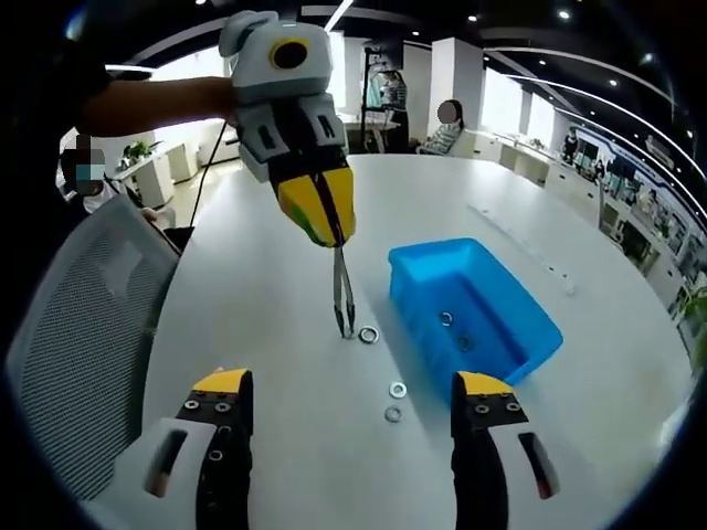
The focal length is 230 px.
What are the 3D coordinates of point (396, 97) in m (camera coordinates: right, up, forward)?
(0.400, 1.683, 1.806)

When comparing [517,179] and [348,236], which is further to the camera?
[517,179]

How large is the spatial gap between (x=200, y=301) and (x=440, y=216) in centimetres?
41.2

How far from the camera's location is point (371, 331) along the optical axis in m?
0.221

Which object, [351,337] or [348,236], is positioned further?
[351,337]

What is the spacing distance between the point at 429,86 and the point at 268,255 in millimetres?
4535

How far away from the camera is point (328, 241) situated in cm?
13.4

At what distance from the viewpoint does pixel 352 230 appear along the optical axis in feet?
0.461

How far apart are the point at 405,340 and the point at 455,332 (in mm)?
54

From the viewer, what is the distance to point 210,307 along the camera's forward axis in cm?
23.4

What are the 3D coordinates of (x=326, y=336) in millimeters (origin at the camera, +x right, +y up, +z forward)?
(-27, -64, 216)

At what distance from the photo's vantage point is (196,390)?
0.334 feet

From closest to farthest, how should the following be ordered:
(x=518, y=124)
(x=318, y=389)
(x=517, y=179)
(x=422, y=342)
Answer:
1. (x=318, y=389)
2. (x=422, y=342)
3. (x=517, y=179)
4. (x=518, y=124)

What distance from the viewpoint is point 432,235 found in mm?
357

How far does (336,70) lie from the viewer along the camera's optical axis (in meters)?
2.633

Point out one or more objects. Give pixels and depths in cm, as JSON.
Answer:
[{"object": "white table", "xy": [255, 332], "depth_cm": 21.4}, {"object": "blue plastic container", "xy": [411, 299], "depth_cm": 20.7}, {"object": "small silver washer", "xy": [367, 335], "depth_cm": 21.9}]

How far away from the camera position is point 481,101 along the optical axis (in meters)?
3.011

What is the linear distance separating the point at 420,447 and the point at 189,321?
0.265 meters
